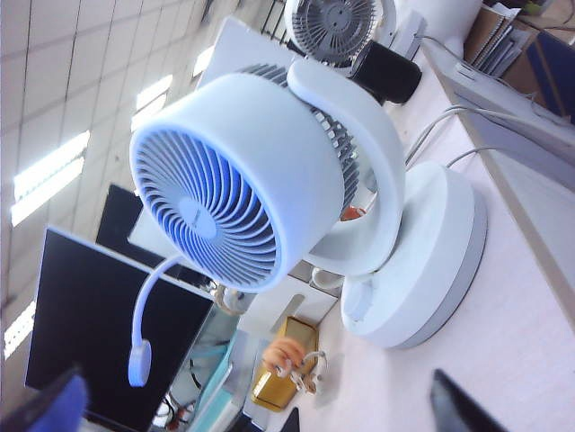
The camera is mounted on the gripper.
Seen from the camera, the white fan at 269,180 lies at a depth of 32.1 cm.
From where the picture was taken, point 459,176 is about 40.2 cm away.
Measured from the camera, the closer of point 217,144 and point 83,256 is point 217,144.
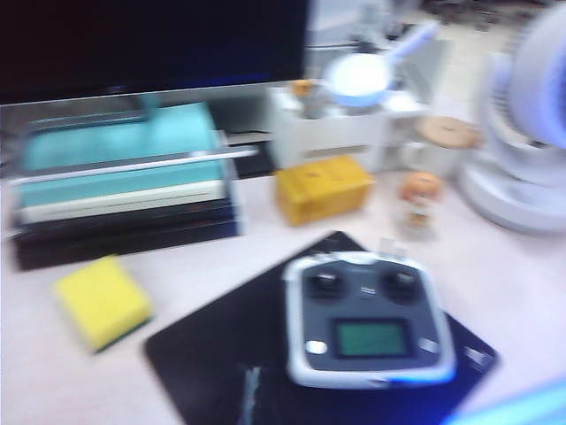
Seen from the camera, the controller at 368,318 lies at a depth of 43.3 cm.
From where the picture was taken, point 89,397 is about 40.7 cm away.
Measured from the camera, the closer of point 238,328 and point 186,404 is point 186,404.
